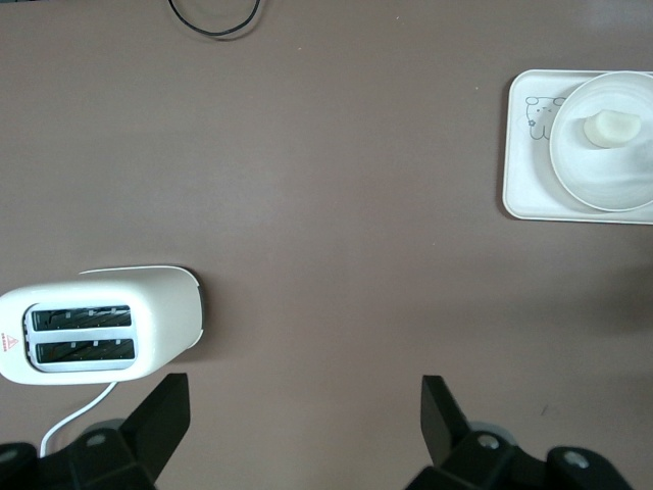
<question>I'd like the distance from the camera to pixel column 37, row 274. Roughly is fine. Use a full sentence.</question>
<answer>The range from the camera to pixel column 37, row 274 is 648 millimetres.</answer>
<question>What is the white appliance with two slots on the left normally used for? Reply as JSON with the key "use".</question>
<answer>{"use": "toasting bread"}</answer>
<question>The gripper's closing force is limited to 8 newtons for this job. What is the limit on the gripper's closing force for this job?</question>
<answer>8 newtons</answer>
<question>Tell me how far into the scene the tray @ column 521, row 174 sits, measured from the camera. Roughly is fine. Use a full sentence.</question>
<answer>From the viewpoint of this photo, the tray @ column 521, row 174 is 597 millimetres away.</answer>
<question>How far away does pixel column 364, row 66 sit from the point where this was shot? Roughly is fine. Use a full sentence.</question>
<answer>The distance from the camera to pixel column 364, row 66 is 602 millimetres.</answer>
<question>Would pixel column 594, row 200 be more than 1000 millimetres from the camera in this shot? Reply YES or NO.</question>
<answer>NO</answer>
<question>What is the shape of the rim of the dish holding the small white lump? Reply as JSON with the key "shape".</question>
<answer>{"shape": "round"}</answer>
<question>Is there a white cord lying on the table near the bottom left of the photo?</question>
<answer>Yes, a white cord lies there.</answer>
